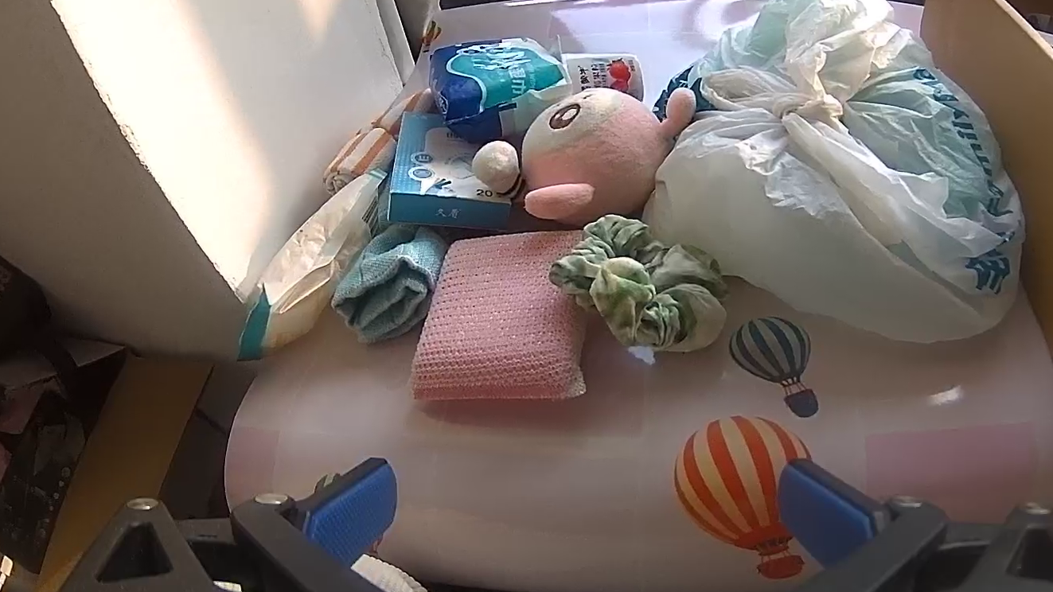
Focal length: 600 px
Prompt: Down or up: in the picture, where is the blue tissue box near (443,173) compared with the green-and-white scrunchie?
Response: up

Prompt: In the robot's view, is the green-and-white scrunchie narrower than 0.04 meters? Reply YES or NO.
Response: NO

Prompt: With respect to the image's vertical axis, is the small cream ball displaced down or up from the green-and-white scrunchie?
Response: up

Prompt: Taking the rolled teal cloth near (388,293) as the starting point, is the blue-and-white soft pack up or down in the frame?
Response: up

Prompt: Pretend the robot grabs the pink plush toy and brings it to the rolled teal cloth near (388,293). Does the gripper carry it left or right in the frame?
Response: left

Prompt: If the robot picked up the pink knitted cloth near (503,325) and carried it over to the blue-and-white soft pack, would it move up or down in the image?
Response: up

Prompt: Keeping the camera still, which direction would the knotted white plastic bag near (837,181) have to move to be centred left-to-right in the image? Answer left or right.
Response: left

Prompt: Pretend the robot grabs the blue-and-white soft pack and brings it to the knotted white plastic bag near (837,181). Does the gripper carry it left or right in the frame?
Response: right

